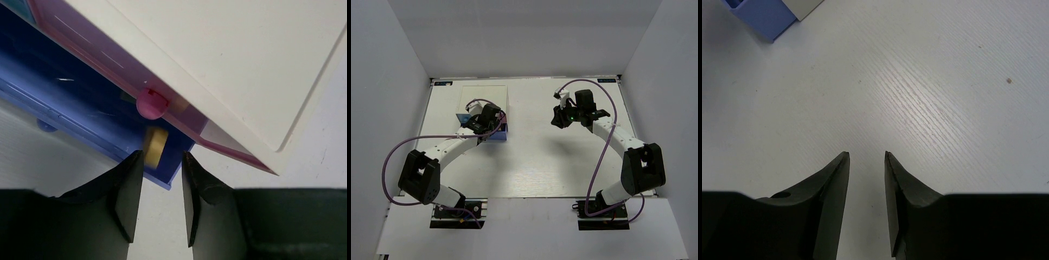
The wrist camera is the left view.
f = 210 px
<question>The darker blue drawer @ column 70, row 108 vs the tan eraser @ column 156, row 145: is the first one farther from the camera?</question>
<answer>Yes.</answer>
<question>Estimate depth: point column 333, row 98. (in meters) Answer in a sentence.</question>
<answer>The range from the camera to point column 333, row 98 is 0.436 m.</answer>
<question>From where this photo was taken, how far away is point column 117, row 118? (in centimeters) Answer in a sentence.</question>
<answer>The camera sees point column 117, row 118 at a depth of 23.9 cm.</answer>
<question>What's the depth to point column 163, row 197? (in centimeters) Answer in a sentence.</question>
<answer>The depth of point column 163, row 197 is 28.4 cm.</answer>
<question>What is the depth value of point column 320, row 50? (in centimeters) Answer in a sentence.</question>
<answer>Measured from the camera, point column 320, row 50 is 12.8 cm away.</answer>
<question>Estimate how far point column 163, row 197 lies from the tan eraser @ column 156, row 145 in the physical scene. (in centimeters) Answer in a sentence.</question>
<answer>The tan eraser @ column 156, row 145 and point column 163, row 197 are 15.4 cm apart.</answer>
